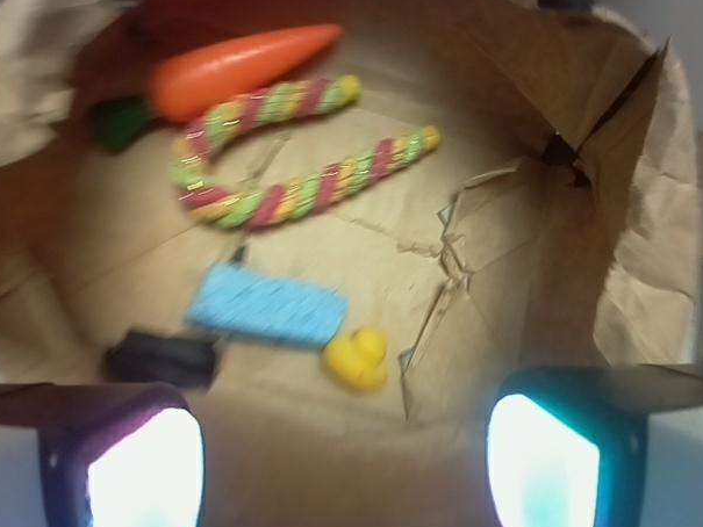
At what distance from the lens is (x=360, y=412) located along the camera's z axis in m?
0.193

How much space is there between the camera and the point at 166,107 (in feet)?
0.575

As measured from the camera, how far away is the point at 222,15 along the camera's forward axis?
18.5 cm

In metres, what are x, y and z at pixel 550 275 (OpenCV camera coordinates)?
(0.107, 0.006, 0.208)

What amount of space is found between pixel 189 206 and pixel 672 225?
185 mm

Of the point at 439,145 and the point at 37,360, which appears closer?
the point at 37,360

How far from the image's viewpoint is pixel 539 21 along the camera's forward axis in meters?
0.136

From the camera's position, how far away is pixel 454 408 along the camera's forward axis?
0.200 metres

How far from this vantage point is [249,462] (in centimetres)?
18.1

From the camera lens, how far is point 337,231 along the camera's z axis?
20.3cm

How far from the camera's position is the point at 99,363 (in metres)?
0.174

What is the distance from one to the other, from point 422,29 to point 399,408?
0.627 ft

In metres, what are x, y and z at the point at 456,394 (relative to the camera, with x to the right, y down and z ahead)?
(0.055, 0.068, 0.200)

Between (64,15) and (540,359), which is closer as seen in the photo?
(64,15)

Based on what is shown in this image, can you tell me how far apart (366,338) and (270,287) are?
0.168 ft

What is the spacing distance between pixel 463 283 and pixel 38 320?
0.710ft

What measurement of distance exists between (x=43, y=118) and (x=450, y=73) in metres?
0.188

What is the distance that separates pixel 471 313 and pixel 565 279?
0.052 metres

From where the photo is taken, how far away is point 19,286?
169mm

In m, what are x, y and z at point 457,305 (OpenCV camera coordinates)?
(0.056, 0.023, 0.206)
